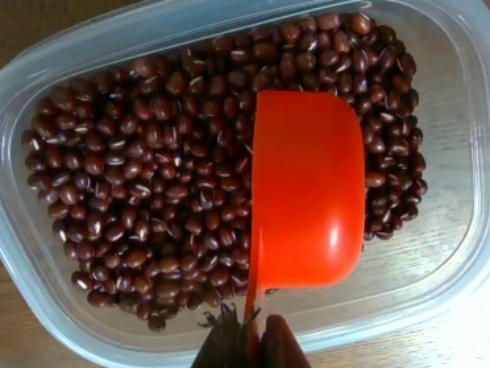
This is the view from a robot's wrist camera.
- Which way must you shift to be aligned with the container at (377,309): left or right?
- Right
- What's the approach-axis offset to the container from the fingertips?
- 4.3 cm
